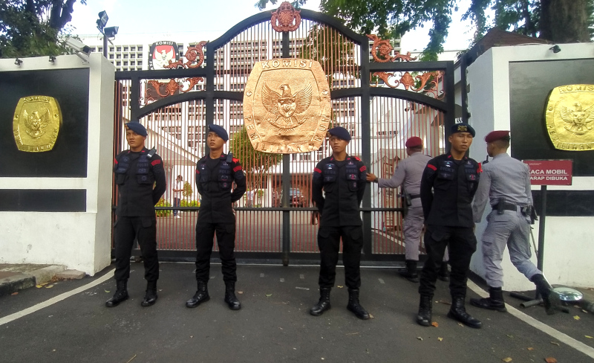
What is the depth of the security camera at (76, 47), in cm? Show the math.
Edge pixels: (66, 38), (89, 54)
Actual span ≈ 38.5 cm
Span in pixels = sqrt((89 - 66)^2 + (54 - 38)^2) = 28 px
Focal length ≈ 330 px
Depth = focal length * actual span / span in pixels = 330 * 38.5 / 28 = 453.8 cm
